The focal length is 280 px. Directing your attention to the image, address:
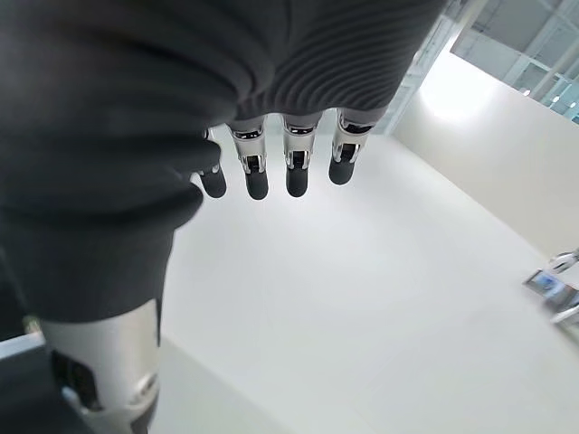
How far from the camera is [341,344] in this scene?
839 mm

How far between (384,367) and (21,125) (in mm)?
962

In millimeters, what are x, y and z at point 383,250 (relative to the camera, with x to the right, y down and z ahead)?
(426, 80, 1146)

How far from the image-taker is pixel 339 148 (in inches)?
5.53

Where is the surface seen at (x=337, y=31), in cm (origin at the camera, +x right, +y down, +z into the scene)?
(1.3, -4.3, 6.2)

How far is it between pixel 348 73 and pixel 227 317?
2.516 ft

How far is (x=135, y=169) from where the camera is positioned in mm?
46

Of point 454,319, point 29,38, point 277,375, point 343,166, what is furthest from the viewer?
point 454,319

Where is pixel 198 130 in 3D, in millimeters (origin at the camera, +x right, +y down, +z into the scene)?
(-14, -18, 52)

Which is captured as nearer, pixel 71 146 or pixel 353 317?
pixel 71 146

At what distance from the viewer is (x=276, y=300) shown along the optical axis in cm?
85.9

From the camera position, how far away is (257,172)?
0.615ft

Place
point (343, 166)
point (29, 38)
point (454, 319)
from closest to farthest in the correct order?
point (29, 38) → point (343, 166) → point (454, 319)

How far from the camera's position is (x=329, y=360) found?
79.6 centimetres

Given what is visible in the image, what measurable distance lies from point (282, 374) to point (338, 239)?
55.3 centimetres

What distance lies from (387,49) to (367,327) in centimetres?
93.8

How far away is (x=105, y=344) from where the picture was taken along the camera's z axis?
52mm

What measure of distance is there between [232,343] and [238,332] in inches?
1.26

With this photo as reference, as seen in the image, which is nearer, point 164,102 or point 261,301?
point 164,102

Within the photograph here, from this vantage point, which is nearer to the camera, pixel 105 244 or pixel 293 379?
pixel 105 244

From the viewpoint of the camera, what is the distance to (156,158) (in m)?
0.048

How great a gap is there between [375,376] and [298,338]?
0.792 feet

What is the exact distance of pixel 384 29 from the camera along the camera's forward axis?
6.6 cm
